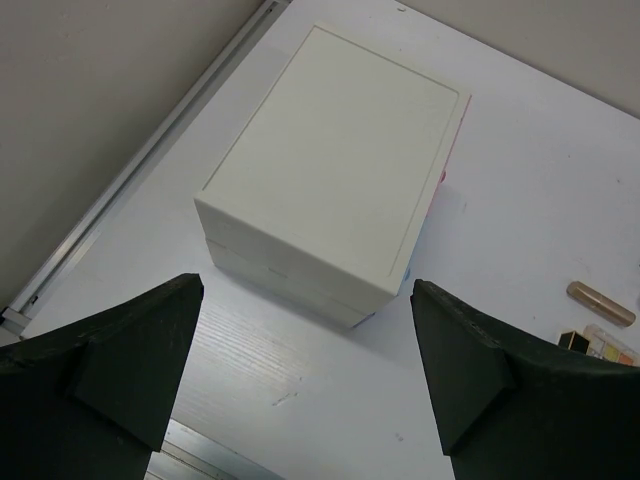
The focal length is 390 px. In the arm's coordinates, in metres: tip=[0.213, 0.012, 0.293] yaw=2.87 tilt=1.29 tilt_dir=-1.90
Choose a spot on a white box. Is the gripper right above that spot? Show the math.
White box: pixel (314, 204)
Going straight down, the gripper lands at: (268, 366)
Error right in the picture ≈ 0.022 m
Error up in the picture ≈ 0.106 m
Picture right, in the arm's axes = (cos(yaw), sin(yaw)) = (cos(2.87), sin(2.87)) = (-0.963, 0.268)
Picture up, in the arm's axes = (-sin(yaw), cos(yaw)) = (-0.268, -0.963)
Move = error right × picture right + error up × picture up = 0.022 × (-0.963, 0.268) + 0.106 × (-0.268, -0.963) = (-0.050, -0.096) m
Target = tip + move = (0.213, 0.012) + (-0.050, -0.096) = (0.163, -0.084) m
Distance to move = √((-0.050)² + (-0.096)²) = 0.108 m
Lined up (within 0.02 m)? 0.108 ≥ 0.02, so no
